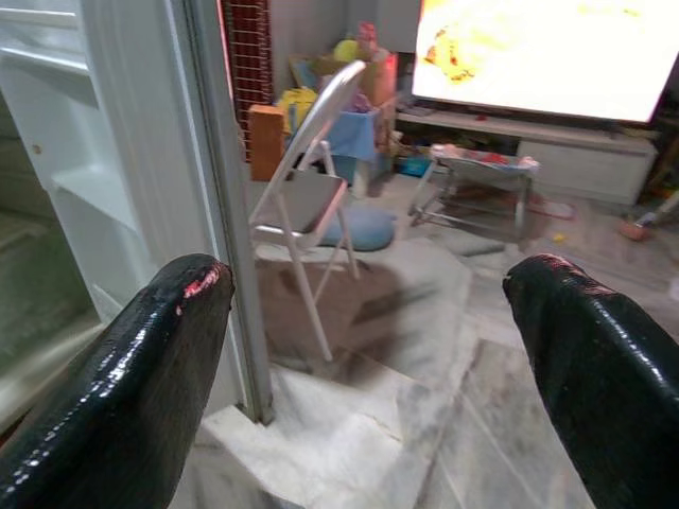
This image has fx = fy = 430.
How far away does pixel <379, 379> sit from the point where this was shot?
=> 1.168 m
How far away does pixel <99, 233> sit from the point where this was shot?
=> 0.849 m
How far away does pixel <337, 419> sit from the point where this was shot?
=> 1.060 m
